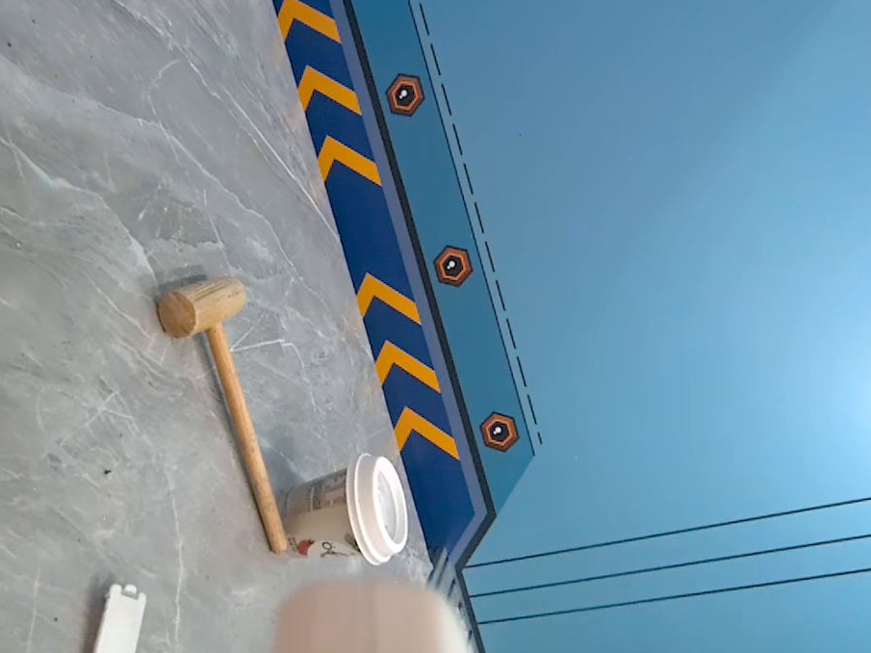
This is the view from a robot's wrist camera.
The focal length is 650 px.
Question: What's the length of the vector from the paper cup near column 344, row 511 to the wooden mallet near column 195, row 311 in cm? Answer in JSON.
Answer: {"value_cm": 16.0}

Question: Estimate the paper cup near column 344, row 511's real width, not how big it looks in the image. (in cm) Answer in JSON.
Answer: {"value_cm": 8.7}

Question: What's the depth to the wooden mallet near column 195, row 311 in cm? Answer in JSON.
Answer: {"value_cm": 38.8}

